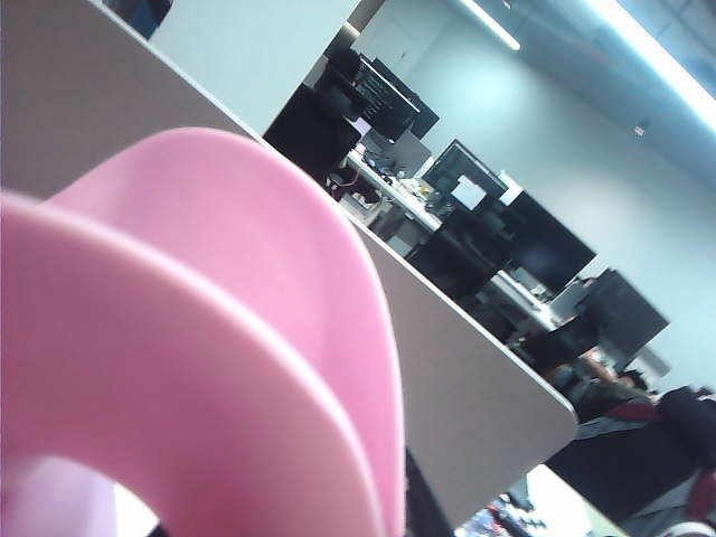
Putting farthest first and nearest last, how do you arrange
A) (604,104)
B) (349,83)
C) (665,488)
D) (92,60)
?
(604,104)
(349,83)
(665,488)
(92,60)

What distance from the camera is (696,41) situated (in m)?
3.590

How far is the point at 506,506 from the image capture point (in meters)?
1.051

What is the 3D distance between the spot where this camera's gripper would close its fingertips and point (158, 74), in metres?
0.561

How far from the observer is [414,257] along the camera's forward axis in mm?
3338

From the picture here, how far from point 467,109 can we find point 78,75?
5.127 meters

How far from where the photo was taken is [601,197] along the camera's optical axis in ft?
16.027

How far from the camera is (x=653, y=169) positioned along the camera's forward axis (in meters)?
4.747

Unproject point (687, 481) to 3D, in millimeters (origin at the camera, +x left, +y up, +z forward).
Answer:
(-1198, -797, 1887)

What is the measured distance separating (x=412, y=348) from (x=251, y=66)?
1831 millimetres

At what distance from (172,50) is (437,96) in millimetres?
3912

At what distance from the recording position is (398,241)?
3.764 meters

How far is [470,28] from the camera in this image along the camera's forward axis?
528.3cm

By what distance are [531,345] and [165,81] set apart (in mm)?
3354

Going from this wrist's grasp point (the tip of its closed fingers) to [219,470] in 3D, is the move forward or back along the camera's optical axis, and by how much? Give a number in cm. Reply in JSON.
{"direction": "back", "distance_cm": 2.5}

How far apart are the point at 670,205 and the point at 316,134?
12.062 ft

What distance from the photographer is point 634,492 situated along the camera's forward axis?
6.382ft

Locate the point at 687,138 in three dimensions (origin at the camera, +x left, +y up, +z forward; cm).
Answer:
(-294.5, 117.4, 465.6)

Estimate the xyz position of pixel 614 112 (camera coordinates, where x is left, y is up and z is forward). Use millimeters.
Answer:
(-2389, 1474, 4881)

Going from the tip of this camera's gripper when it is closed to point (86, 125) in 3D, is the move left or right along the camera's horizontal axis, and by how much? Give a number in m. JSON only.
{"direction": "left", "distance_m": 0.310}

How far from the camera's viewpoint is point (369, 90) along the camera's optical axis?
310.8 cm

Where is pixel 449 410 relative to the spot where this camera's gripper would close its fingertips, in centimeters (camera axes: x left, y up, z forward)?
(-11.5, -14.1, 53.9)

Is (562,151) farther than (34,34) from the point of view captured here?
Yes

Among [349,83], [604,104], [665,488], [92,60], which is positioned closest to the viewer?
[92,60]

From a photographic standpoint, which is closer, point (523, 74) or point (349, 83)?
point (349, 83)

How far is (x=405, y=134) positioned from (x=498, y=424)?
327.8 centimetres

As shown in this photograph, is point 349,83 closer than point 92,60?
No
